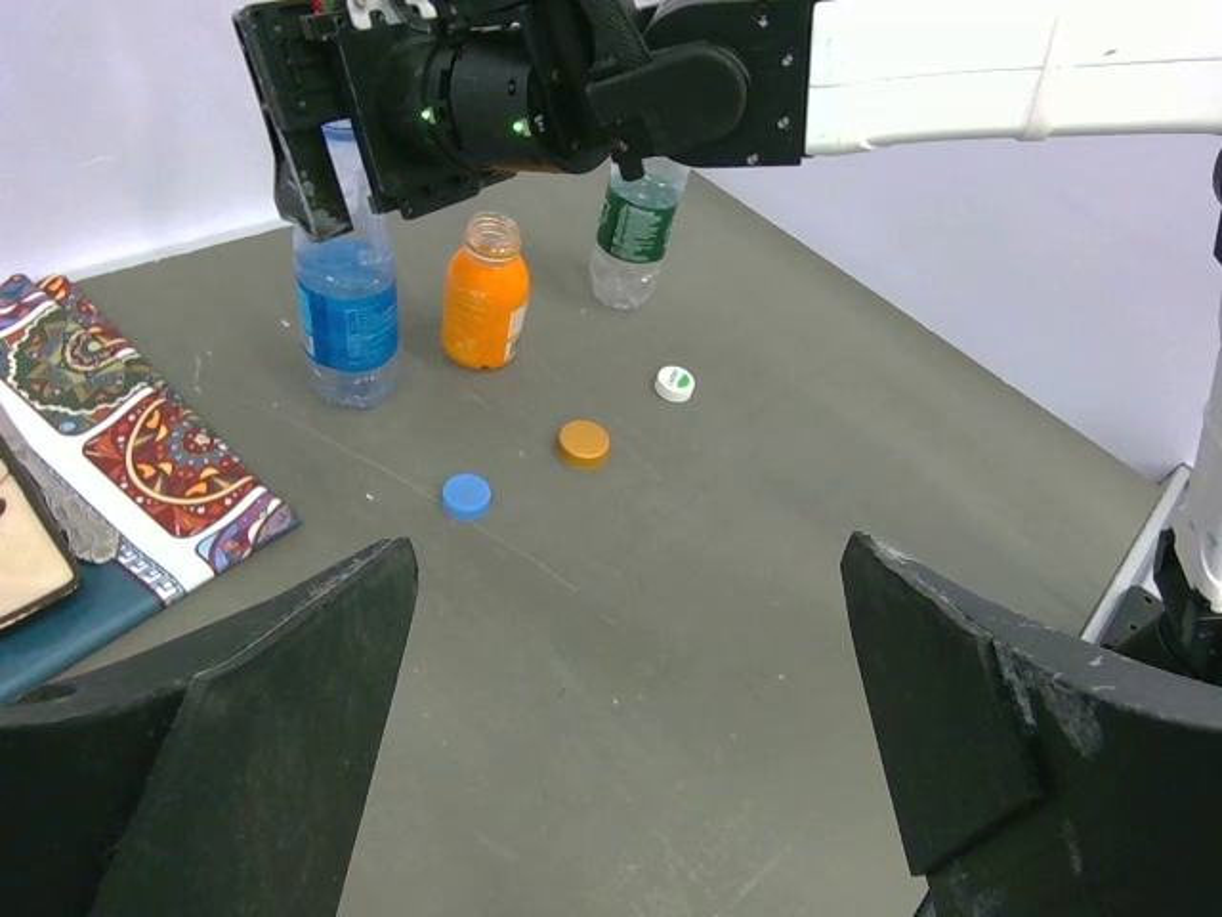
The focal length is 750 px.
The longest visible dimension of the orange bottle at (485, 277) is 0.118 meters.
The width across the orange bottle at (485, 277) works out to 0.060 meters.
The estimated depth of the orange bottle at (485, 277) from the camera is 0.541 meters.
Seen from the camera, the blue cap at (464, 495) lies at a depth of 0.506 meters.
